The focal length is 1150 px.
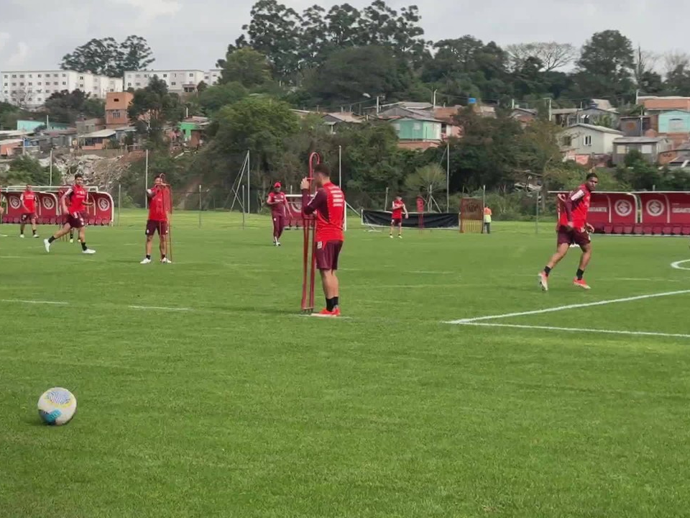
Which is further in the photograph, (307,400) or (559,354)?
(559,354)

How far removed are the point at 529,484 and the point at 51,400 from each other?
129 inches

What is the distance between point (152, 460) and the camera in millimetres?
6759

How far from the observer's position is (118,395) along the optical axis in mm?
8784

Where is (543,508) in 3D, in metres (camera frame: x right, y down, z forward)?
(1.02, 1.28, 5.94)

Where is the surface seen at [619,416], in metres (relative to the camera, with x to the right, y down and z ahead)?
(1.95, 1.12, 8.22)

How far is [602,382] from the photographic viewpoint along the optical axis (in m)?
9.68

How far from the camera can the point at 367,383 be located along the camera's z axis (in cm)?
945

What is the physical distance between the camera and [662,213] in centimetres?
5108

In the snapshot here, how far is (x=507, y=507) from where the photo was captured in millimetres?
5937

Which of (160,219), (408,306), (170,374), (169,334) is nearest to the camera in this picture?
(170,374)

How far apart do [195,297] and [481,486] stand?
11.0 metres

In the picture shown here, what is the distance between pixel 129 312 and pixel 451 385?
638cm

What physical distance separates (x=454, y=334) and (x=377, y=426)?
5048 millimetres

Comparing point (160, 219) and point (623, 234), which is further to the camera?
point (623, 234)

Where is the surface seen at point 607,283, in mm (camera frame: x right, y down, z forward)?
(4750, 449, 20932)

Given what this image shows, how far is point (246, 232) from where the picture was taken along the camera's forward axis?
50.5 meters

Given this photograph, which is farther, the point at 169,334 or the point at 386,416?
the point at 169,334

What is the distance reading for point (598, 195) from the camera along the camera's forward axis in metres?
52.3

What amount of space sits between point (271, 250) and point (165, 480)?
1061 inches

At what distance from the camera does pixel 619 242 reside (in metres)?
43.7

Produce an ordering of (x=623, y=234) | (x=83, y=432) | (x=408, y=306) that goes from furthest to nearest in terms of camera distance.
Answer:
(x=623, y=234) > (x=408, y=306) > (x=83, y=432)

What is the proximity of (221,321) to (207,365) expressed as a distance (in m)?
3.47
